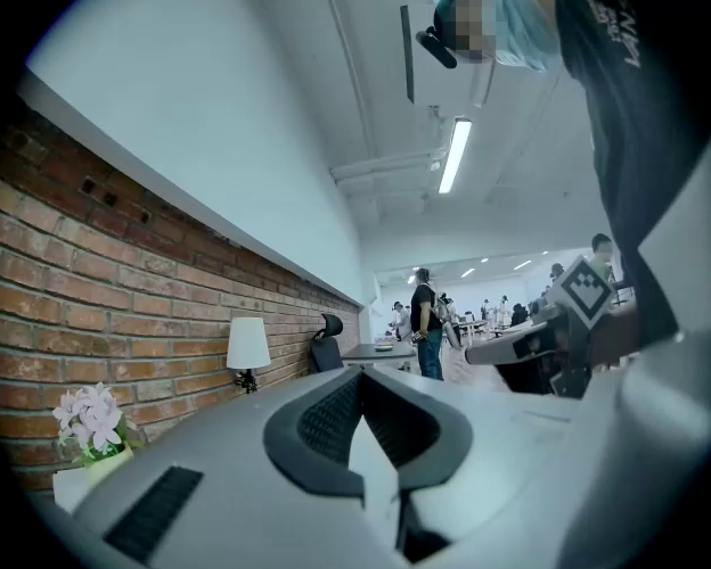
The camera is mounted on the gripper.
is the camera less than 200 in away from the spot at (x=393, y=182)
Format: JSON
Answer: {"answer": true}
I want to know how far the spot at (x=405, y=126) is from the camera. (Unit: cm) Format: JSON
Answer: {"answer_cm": 154.3}
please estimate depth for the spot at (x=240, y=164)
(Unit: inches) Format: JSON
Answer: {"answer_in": 20.0}
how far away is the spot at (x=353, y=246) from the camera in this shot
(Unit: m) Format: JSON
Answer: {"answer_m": 2.681}
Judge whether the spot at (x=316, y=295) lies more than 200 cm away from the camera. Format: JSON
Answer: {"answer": false}
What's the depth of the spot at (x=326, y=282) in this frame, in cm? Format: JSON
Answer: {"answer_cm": 133.0}
